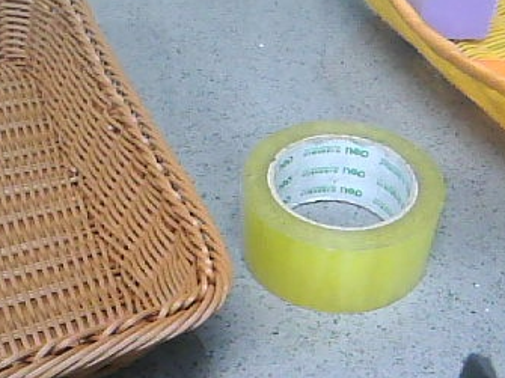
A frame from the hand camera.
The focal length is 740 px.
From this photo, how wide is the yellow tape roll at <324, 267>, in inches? 4.0 inches
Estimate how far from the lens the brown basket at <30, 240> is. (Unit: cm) 39.8 centimetres
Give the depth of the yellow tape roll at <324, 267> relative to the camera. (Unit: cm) 37.2 centimetres
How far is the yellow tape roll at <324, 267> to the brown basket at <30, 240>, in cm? 16.0 centimetres
